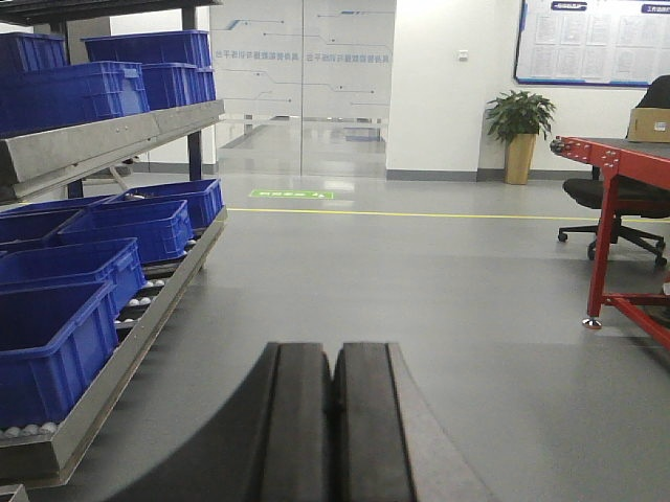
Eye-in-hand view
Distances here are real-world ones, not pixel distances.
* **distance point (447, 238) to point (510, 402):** 1.78 meters.
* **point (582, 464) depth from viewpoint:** 1.43 meters.
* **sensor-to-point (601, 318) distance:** 2.29 meters.
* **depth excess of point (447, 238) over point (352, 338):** 1.32 meters.
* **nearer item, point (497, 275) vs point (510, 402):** Point (510, 402).
